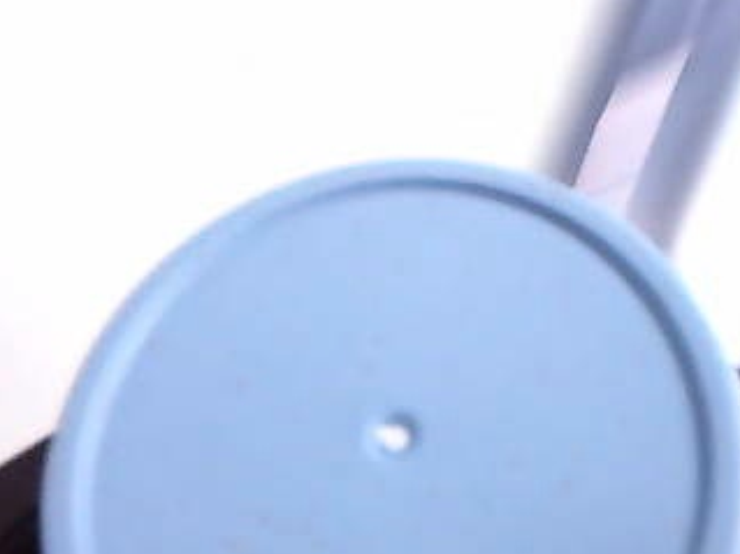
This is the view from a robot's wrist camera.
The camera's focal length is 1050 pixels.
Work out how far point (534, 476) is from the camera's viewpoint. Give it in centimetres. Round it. About 9 cm.
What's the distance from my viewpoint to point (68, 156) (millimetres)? About 871 mm.
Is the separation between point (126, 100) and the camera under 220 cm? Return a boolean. True
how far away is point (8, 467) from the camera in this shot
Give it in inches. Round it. About 4 in.
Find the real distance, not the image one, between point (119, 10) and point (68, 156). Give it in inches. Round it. About 5 in.
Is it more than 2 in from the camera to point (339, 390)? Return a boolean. True
